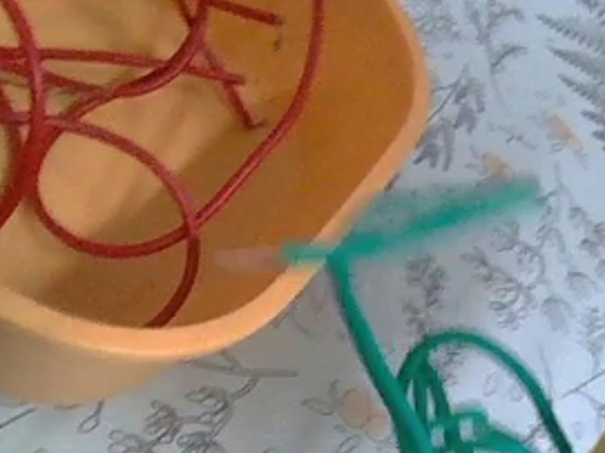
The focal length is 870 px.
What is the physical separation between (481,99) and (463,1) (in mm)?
59

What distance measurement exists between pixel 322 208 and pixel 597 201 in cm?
20.4

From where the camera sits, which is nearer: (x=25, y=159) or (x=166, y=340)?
(x=166, y=340)

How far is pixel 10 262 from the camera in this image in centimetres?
23.2

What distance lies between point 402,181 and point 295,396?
0.104m

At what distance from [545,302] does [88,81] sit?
0.602ft

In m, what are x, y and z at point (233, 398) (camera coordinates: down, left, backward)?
(0.049, 0.019, -0.246)

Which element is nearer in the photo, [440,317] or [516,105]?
[440,317]

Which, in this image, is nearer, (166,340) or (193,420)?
(166,340)

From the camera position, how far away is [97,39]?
0.283 metres

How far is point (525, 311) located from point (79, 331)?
0.668ft

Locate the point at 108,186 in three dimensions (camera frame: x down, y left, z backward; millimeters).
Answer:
(-11, 55, -259)

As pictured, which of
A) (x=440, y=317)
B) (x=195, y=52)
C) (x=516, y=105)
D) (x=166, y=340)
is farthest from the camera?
(x=516, y=105)

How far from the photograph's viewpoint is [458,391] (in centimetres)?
28.7

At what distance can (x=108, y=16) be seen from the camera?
0.289 m

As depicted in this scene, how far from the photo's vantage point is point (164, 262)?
25.2 cm

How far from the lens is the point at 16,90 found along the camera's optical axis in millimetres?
259

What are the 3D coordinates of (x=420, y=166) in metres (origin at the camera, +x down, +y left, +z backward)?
(-0.023, -0.046, -0.335)

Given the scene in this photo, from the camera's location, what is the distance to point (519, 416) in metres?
0.295

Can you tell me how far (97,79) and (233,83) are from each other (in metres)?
0.042

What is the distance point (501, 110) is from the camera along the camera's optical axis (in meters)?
0.379

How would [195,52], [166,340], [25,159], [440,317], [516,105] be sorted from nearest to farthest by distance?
[166,340] < [25,159] < [195,52] < [440,317] < [516,105]

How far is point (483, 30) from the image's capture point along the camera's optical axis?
403 millimetres
